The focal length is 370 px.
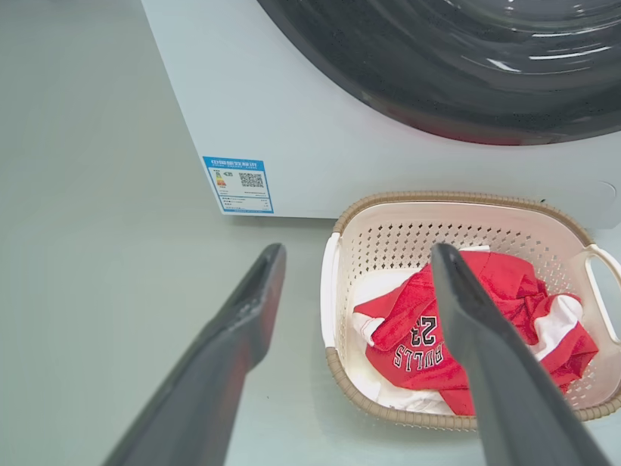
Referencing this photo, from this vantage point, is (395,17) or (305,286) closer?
(395,17)

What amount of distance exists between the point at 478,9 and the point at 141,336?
495 mm

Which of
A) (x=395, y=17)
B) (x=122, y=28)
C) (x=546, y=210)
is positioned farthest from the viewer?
(x=122, y=28)

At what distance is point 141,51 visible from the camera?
0.79 metres

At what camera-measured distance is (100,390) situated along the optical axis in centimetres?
44.1

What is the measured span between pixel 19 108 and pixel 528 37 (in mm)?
791

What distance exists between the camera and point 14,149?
636 millimetres

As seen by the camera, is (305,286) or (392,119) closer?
(392,119)

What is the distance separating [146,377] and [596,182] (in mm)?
609

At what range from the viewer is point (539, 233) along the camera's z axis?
0.42 metres

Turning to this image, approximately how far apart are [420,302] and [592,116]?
0.809 ft

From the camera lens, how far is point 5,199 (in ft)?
1.91

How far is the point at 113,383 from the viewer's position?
17.51 inches

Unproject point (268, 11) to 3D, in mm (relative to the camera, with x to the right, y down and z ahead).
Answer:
(-29, -161, 275)

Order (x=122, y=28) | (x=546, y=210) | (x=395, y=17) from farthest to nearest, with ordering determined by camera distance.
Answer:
(x=122, y=28) > (x=546, y=210) > (x=395, y=17)

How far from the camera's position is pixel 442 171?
43.1 centimetres

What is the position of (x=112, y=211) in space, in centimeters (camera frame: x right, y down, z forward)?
(-28.7, -3.1, 57.5)

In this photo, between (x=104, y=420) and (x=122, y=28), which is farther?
(x=122, y=28)

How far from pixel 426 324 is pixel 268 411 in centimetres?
20.5

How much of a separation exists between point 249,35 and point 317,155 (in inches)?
5.77

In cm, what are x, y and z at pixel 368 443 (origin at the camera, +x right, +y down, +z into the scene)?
(6.6, 24.0, 40.7)

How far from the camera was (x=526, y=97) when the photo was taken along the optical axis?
0.31 meters

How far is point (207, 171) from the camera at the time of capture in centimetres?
45.6
